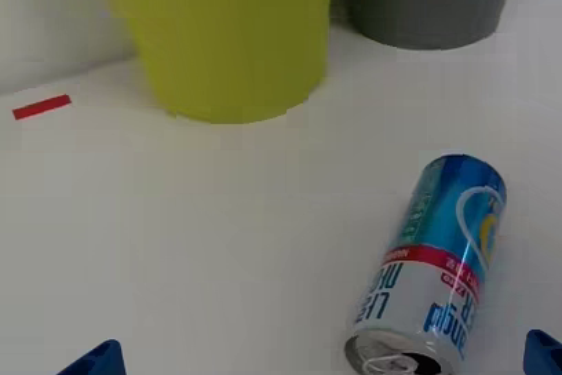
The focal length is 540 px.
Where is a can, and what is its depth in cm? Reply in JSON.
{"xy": [419, 319], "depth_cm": 23.3}
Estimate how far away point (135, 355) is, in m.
0.28
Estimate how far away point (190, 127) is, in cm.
42.8
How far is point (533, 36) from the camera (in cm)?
52.5
